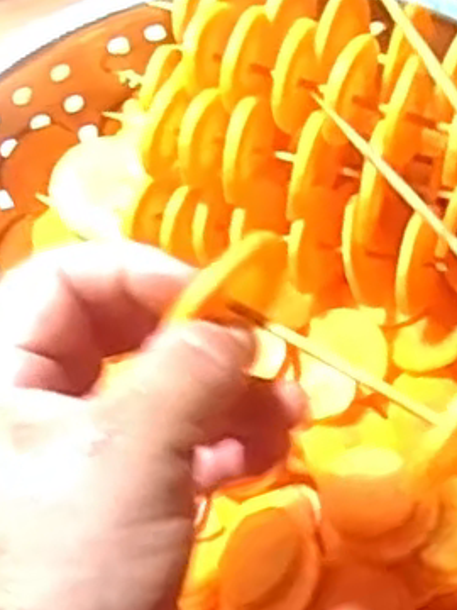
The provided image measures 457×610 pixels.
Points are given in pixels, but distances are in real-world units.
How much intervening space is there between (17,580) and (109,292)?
8.0 centimetres

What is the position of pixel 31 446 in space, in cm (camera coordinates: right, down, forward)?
(-4.4, 3.2, 22.9)

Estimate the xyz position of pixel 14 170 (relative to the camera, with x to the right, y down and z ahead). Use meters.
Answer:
(-0.088, -0.056, 0.430)

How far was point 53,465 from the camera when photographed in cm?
22.6

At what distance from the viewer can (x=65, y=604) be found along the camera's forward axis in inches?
8.42

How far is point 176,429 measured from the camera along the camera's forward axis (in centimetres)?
23.0

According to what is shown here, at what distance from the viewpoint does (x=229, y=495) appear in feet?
1.30

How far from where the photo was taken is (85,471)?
0.22 m

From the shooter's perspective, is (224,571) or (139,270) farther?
(224,571)

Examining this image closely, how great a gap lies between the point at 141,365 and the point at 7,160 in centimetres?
21.0

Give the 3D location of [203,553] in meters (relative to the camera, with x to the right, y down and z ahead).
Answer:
(-0.009, 0.095, 0.387)

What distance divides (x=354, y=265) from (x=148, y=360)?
142 mm

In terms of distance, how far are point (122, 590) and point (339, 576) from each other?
15.2cm

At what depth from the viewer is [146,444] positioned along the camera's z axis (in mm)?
224

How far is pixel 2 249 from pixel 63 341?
0.19 metres

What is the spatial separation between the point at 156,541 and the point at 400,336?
190 mm

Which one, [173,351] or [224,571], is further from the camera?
[224,571]

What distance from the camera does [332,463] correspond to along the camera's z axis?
1.258ft

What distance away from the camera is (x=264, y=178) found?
0.38 metres

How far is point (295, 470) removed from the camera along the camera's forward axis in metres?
0.39
